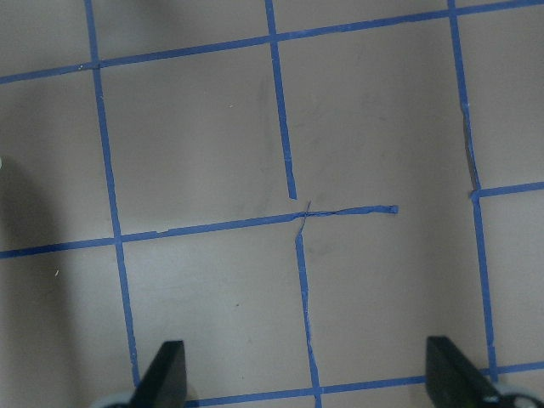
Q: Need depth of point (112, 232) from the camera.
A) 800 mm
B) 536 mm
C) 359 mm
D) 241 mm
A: B
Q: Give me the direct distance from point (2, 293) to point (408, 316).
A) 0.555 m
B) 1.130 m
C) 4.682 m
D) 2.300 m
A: A
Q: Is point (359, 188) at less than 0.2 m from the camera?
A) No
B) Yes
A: A
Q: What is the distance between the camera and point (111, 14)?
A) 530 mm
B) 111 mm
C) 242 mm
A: A
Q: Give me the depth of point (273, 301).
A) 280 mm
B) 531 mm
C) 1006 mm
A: B
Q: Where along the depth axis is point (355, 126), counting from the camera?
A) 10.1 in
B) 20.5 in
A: B
